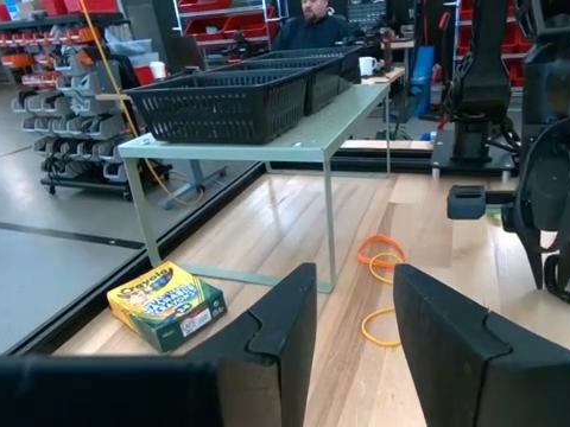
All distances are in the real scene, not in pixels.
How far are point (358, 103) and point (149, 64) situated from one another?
95.80 inches

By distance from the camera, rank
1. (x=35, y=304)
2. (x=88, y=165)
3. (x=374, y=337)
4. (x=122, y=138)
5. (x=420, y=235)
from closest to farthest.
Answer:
(x=374, y=337), (x=420, y=235), (x=35, y=304), (x=122, y=138), (x=88, y=165)

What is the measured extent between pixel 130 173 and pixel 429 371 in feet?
1.35

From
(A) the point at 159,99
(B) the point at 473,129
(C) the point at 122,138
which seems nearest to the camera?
(A) the point at 159,99

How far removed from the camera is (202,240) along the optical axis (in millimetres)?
532

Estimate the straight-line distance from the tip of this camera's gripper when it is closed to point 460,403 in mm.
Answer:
47

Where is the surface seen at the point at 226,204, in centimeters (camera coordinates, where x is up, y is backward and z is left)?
(1.4, -62.2, 9.1)

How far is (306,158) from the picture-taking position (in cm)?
33.4

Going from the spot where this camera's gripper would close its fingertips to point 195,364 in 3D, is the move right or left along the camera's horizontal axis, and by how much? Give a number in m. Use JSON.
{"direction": "left", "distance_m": 0.029}

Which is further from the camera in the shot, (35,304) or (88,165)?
(88,165)

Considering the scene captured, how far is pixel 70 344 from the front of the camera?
1.245 ft

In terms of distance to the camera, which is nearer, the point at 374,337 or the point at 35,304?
the point at 374,337

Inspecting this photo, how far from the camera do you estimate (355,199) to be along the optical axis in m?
0.58

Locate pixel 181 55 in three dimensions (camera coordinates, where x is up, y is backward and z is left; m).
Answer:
(1.112, -2.779, 0.720)

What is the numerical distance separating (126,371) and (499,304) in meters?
0.38

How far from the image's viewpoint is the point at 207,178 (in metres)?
3.06

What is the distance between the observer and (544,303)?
331mm

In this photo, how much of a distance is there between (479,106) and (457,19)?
3194 mm

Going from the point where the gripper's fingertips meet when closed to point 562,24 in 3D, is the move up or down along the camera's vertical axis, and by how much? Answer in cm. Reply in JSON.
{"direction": "up", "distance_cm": 15.8}

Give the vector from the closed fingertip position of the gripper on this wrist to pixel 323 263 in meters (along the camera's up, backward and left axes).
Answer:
(-0.038, -0.333, -0.024)

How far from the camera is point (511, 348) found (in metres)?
0.06

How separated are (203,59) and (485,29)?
2527 millimetres

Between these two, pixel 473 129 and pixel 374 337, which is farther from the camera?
pixel 473 129

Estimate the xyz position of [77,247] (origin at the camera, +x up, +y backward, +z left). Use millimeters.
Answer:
(-199, -2369, 1206)

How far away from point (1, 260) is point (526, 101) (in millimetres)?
2770

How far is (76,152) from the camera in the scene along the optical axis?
291.4cm

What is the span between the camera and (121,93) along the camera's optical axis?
93.68 inches
